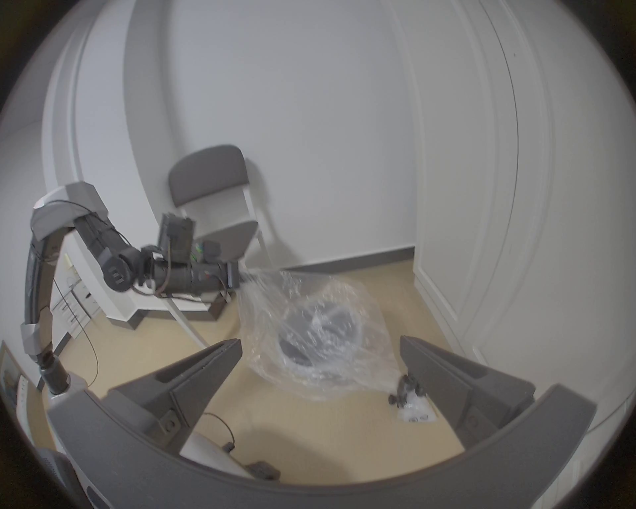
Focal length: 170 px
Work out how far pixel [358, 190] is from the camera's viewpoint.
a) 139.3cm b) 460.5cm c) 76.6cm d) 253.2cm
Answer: c)
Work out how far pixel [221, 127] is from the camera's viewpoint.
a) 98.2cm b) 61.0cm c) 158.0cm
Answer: b)
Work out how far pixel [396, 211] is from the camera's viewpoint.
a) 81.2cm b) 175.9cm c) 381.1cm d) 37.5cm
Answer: a)
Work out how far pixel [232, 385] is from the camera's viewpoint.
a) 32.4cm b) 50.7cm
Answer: b)
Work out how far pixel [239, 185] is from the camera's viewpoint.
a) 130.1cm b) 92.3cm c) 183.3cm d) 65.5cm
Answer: d)
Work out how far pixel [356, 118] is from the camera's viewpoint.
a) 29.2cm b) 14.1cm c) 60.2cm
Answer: c)
